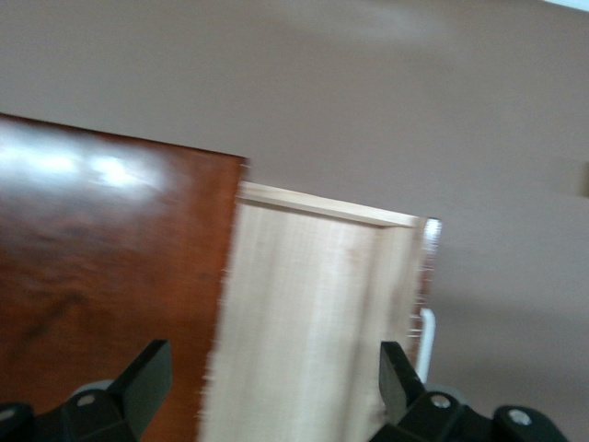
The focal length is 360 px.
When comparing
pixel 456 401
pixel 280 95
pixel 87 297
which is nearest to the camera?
pixel 456 401

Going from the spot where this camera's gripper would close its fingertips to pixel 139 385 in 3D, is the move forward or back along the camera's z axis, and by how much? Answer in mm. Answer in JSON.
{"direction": "back", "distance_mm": 42}

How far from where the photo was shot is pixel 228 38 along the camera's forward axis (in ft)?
1.531

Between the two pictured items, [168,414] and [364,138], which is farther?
[364,138]

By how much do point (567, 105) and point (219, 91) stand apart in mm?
495

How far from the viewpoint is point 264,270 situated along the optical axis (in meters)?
0.341

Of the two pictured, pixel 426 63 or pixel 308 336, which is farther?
pixel 426 63

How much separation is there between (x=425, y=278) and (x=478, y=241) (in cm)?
24.6

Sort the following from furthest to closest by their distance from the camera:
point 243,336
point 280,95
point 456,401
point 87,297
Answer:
1. point 280,95
2. point 243,336
3. point 87,297
4. point 456,401

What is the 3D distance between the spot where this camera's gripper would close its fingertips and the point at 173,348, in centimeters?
11.4

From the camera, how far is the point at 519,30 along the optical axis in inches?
20.00

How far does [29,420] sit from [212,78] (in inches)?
17.28

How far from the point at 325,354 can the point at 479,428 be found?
0.854 ft

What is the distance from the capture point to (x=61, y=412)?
10.3 cm

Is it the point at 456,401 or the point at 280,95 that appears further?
the point at 280,95

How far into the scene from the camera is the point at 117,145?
24.6 centimetres

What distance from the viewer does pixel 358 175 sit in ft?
1.573

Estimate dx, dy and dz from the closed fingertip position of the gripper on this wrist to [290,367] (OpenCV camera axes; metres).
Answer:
(0.004, 0.076, 0.180)

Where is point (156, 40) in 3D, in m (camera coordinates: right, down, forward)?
(-0.182, -0.238, 0.458)

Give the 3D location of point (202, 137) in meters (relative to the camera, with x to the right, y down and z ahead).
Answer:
(-0.123, -0.113, 0.460)

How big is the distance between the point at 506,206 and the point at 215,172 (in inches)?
16.94

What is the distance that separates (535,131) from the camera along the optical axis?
0.506 m

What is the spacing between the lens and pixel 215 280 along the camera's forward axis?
250 mm

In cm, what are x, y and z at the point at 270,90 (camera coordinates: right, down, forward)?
(-3.6, -17.7, 47.0)

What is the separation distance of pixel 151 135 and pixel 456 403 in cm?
45.2

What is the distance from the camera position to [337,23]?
48.1 cm

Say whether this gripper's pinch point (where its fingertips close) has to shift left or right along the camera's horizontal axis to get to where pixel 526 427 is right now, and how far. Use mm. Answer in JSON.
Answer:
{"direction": "right", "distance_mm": 70}
